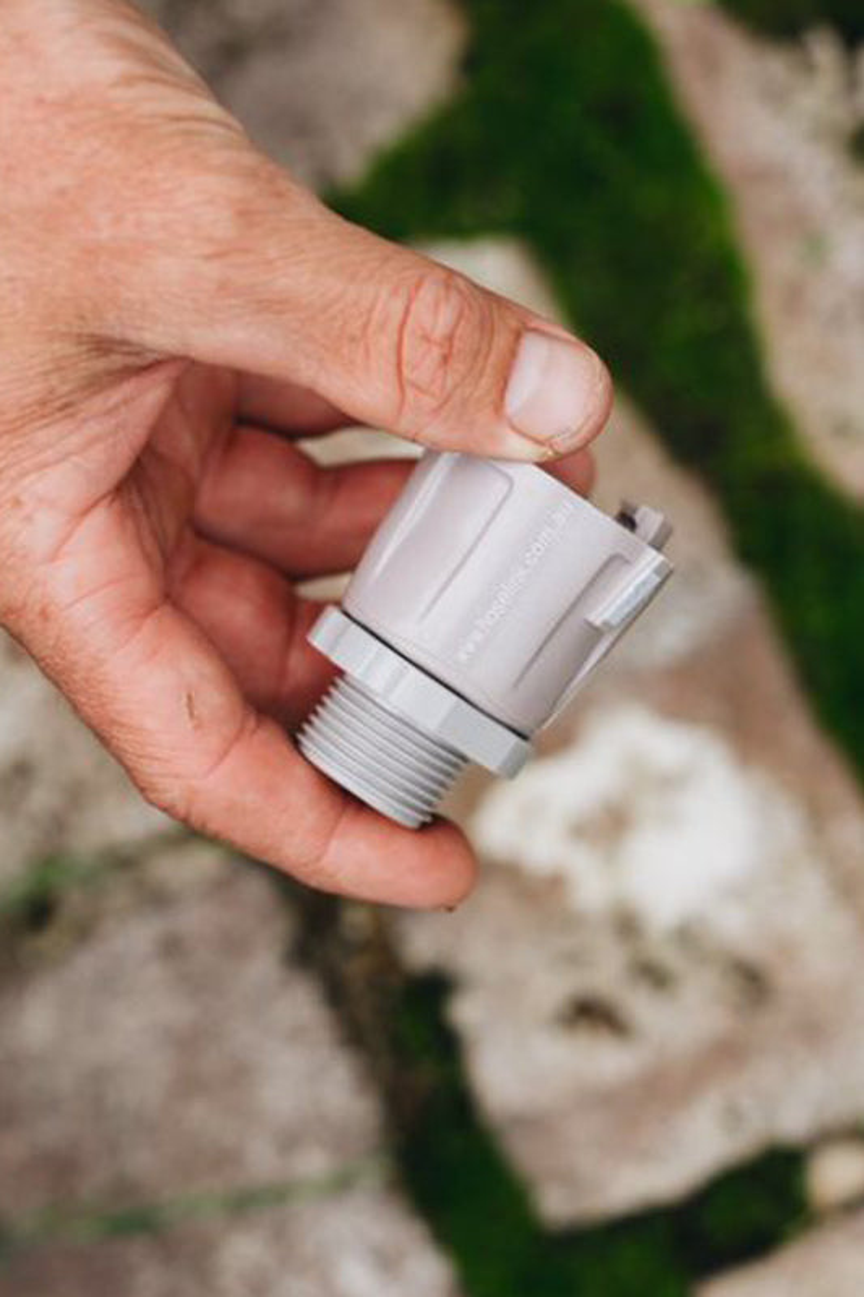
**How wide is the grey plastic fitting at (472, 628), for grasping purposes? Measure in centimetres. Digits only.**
4.1

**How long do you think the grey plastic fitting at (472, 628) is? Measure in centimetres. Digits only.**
6.1

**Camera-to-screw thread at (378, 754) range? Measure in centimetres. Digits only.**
45.3

